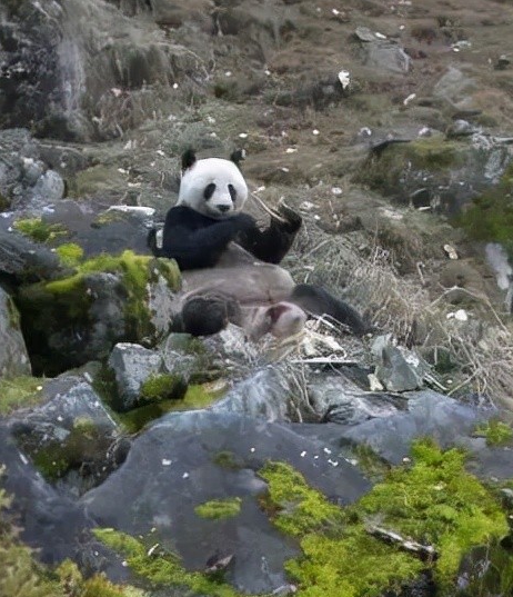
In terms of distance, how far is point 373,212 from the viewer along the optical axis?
8.56 meters

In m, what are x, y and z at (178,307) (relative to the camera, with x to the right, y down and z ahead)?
(-0.39, 0.04, 5.71)

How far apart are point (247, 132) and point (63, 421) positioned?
6122mm

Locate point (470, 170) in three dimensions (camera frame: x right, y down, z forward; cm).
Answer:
(168, -101, 906)

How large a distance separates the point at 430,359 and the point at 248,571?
2.52 m

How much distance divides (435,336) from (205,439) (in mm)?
2450

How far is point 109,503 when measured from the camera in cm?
366

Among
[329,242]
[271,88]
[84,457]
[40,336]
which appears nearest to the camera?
[84,457]

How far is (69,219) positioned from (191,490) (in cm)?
274

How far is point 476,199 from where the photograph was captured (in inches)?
347

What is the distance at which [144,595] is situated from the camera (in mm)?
2898

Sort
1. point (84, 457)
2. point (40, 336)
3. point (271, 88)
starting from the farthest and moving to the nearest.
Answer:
point (271, 88) > point (40, 336) > point (84, 457)

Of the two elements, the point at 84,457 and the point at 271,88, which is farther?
the point at 271,88

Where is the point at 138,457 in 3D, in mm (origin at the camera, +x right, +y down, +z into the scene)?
(-392, 526, 3848)

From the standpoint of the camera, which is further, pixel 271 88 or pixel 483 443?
pixel 271 88

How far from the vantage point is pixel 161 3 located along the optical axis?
468 inches

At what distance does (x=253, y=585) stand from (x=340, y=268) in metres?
3.79

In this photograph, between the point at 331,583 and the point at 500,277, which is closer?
the point at 331,583

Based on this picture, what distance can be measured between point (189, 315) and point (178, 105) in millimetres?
5042

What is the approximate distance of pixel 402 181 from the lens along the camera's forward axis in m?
9.09

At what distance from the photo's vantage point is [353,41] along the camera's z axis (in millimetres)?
12146

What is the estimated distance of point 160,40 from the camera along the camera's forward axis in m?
10.9

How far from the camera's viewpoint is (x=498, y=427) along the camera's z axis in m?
4.30
